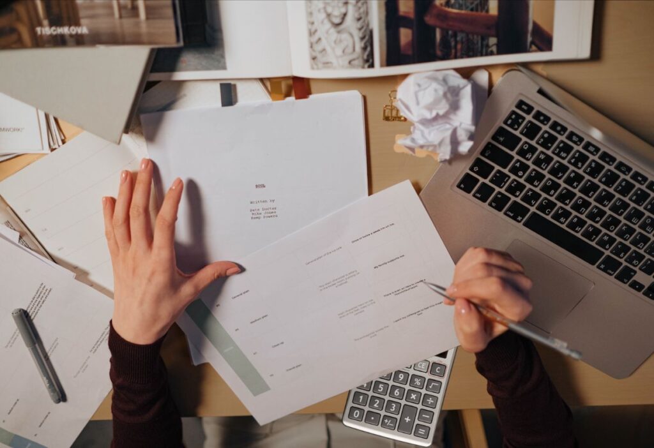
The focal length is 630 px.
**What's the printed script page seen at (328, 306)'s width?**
19.0 cm

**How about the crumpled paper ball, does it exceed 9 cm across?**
yes

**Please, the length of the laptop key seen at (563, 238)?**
9.0 cm

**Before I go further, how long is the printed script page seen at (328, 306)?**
30.3 cm

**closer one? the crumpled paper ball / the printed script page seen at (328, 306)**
the crumpled paper ball

